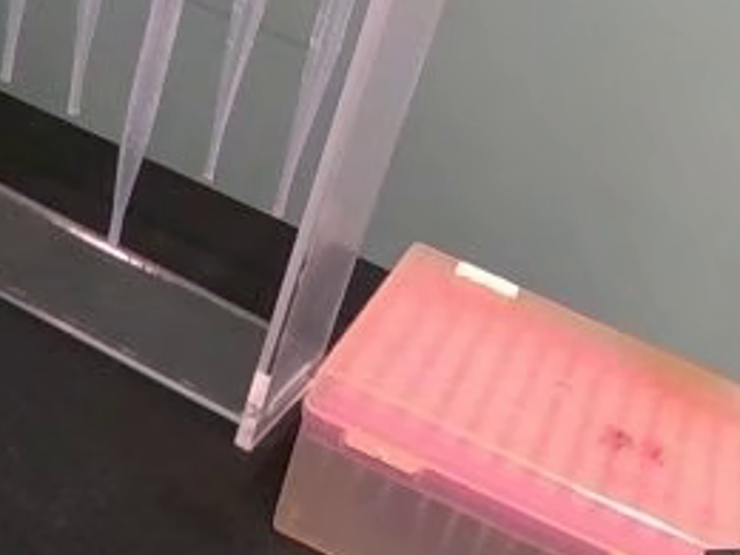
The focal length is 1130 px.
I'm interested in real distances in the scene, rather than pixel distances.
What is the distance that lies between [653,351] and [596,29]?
1.251 ft

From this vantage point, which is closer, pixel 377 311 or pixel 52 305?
pixel 377 311

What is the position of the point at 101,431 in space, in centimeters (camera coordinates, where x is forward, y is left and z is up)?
(31.7, 7.5, -4.3)

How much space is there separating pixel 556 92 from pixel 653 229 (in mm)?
110

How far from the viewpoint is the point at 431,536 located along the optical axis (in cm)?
28.9

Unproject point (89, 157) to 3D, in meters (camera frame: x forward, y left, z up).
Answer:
(0.436, 0.109, 0.047)

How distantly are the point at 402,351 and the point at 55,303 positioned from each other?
0.385 feet

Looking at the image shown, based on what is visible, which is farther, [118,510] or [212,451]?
[212,451]

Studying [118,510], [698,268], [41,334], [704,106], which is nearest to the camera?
[118,510]

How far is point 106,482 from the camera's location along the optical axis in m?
0.301

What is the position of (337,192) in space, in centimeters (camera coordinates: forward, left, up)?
(29.5, 0.8, 2.3)

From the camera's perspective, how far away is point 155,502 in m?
0.301

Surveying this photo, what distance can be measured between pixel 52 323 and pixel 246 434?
0.072 metres

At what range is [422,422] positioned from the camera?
28.0 centimetres

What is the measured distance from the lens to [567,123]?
2.318ft

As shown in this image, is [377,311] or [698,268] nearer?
[377,311]

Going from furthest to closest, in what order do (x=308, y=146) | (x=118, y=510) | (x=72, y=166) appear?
(x=72, y=166)
(x=308, y=146)
(x=118, y=510)

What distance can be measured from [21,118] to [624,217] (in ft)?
1.344

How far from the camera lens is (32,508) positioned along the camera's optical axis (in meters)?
0.287

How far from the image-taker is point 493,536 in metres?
0.283

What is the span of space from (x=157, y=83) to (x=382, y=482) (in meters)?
0.126

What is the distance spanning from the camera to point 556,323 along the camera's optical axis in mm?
334

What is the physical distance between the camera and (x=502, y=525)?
11.04 inches
